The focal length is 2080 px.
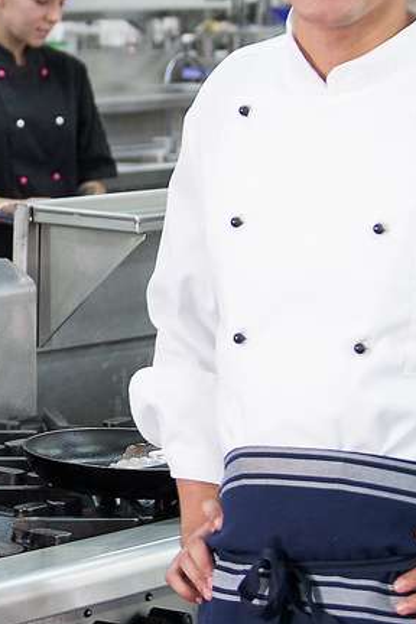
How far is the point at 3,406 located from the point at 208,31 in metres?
5.07

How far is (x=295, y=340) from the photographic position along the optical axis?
1.80 m

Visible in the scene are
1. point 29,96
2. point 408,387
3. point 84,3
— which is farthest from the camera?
point 84,3

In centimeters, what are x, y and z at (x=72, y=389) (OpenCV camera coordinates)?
(-22, 12, 335)

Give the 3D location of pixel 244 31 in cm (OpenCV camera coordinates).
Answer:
(14, -111, 818)

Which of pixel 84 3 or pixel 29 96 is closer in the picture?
pixel 29 96

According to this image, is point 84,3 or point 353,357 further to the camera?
point 84,3

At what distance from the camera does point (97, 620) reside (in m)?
2.48

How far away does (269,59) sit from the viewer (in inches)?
75.6

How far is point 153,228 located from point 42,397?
356 millimetres

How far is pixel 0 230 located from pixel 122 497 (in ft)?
6.51

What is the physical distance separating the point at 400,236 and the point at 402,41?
176 millimetres

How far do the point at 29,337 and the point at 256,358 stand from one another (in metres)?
1.42

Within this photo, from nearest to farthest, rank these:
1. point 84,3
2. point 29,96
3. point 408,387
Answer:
point 408,387, point 29,96, point 84,3

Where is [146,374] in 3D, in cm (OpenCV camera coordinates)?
(-6, 6, 209)

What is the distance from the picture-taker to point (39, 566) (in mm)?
2405

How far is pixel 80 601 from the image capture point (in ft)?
7.92

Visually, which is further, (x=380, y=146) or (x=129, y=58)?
(x=129, y=58)

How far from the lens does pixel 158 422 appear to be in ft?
6.84

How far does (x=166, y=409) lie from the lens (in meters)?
2.04

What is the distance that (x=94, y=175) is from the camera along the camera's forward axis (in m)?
5.02

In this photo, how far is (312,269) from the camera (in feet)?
5.92

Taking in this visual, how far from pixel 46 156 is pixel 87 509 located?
7.27ft
